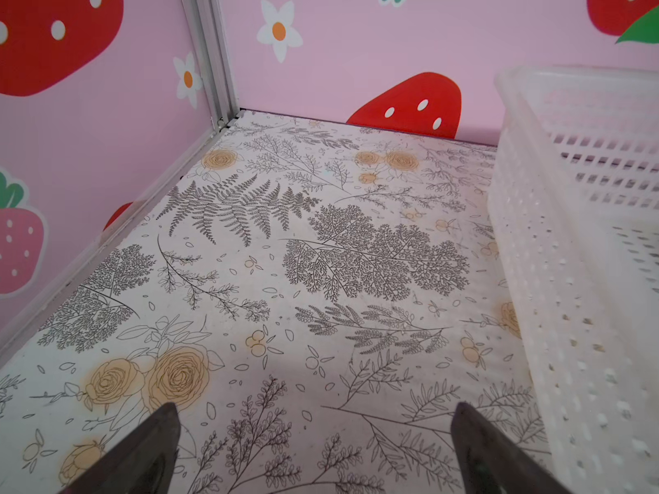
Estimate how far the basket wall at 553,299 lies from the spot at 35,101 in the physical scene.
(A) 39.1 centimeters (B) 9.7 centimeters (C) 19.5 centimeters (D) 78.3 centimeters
A
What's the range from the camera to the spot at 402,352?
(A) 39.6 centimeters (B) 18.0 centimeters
B
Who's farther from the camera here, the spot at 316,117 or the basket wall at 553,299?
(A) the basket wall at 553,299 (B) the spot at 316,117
B
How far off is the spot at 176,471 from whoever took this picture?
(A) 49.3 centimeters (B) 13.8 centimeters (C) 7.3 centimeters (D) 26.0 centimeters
B
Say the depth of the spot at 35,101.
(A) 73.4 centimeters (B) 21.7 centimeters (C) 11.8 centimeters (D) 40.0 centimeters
B
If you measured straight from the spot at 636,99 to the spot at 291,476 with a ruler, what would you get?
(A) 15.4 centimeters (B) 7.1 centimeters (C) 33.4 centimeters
C
